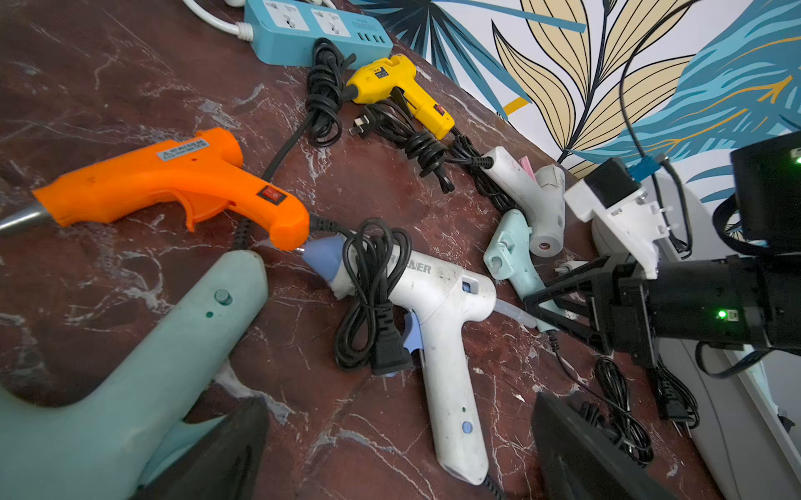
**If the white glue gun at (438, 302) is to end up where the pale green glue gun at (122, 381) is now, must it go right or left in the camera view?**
left

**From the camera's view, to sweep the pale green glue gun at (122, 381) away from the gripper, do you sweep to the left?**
yes

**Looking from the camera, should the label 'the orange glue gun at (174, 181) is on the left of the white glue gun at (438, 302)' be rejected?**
no

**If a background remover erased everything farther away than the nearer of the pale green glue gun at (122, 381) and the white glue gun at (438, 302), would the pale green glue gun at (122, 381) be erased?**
no

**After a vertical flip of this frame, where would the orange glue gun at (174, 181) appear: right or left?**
left

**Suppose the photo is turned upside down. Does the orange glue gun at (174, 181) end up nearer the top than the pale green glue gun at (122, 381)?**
no

